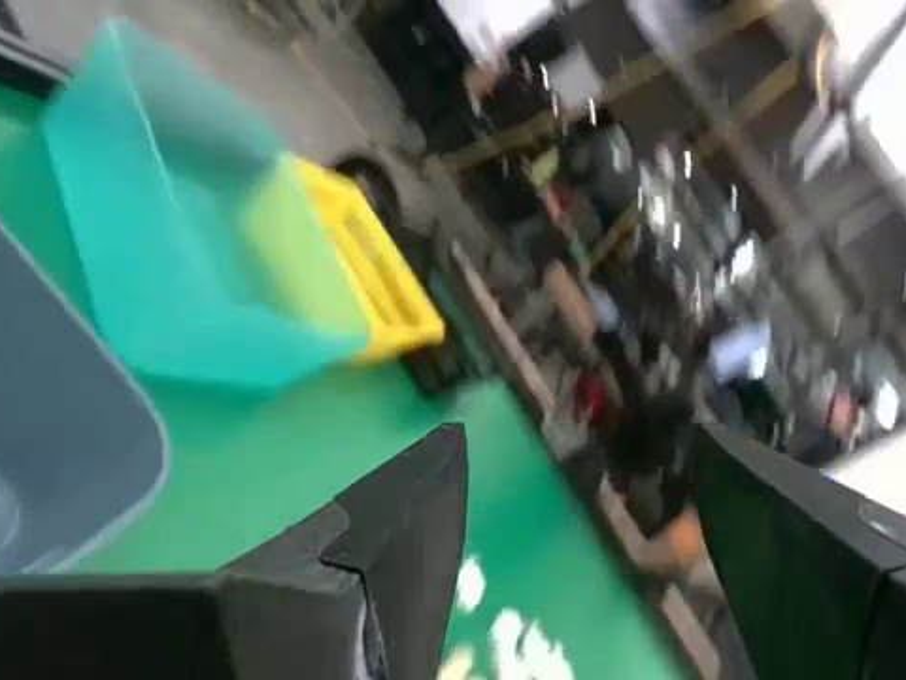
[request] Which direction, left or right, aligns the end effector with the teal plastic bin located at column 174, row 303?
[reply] left
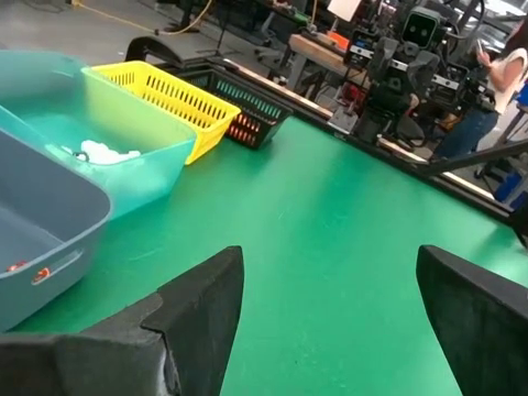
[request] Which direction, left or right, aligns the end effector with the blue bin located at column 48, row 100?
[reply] left
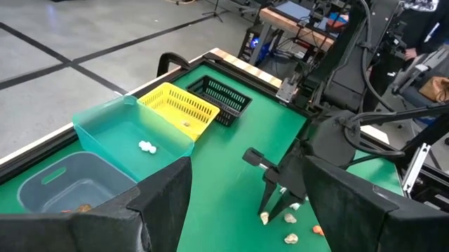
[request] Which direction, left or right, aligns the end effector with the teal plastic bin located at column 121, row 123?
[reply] left
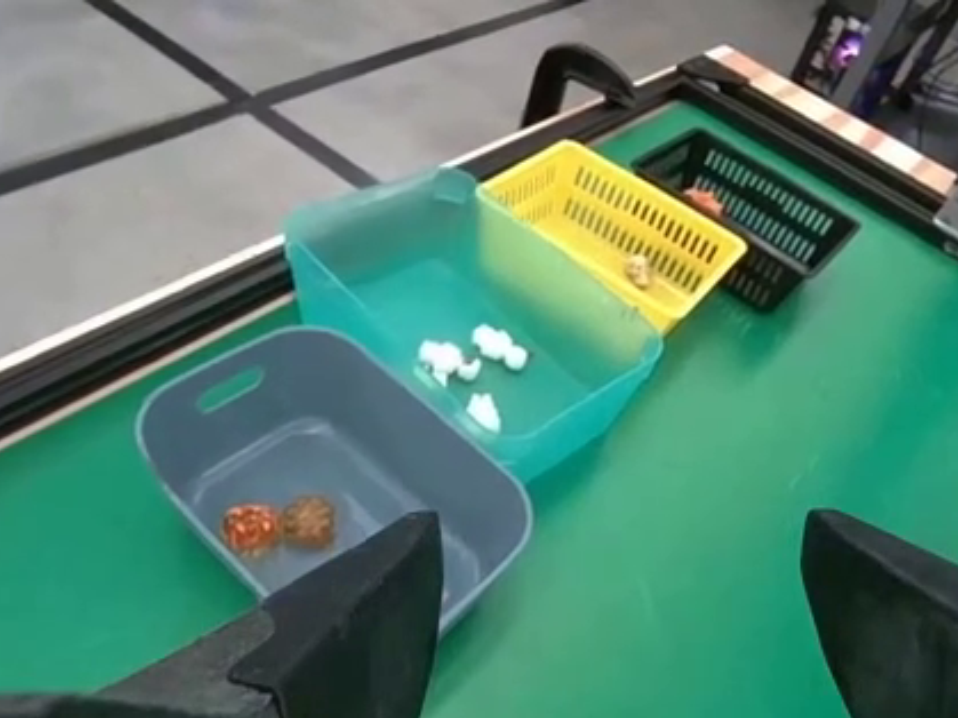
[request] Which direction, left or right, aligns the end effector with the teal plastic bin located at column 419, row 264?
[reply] left
